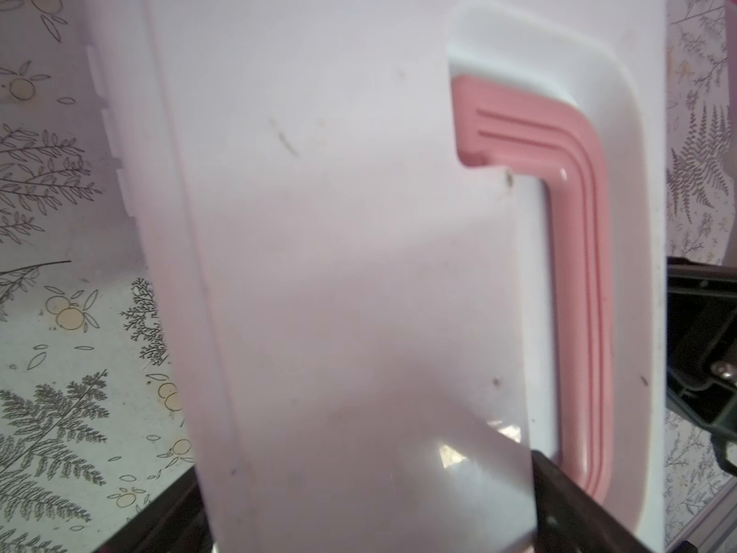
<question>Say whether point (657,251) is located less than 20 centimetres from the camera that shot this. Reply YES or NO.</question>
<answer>YES.</answer>
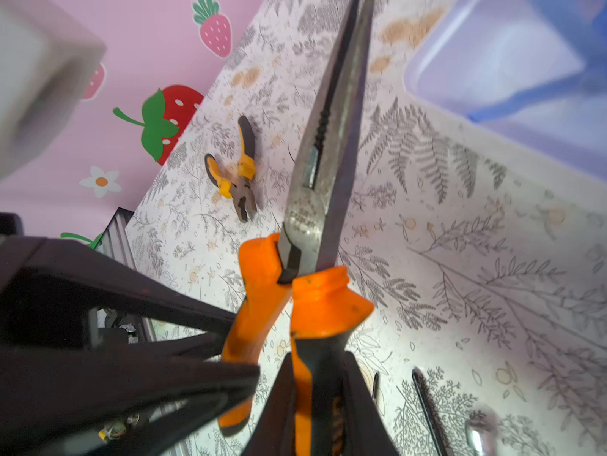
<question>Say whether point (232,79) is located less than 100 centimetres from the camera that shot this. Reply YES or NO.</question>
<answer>YES.</answer>
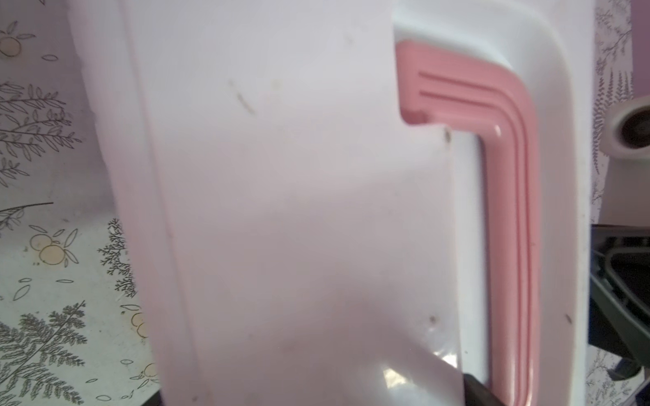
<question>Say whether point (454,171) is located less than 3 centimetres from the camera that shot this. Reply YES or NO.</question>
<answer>NO.</answer>
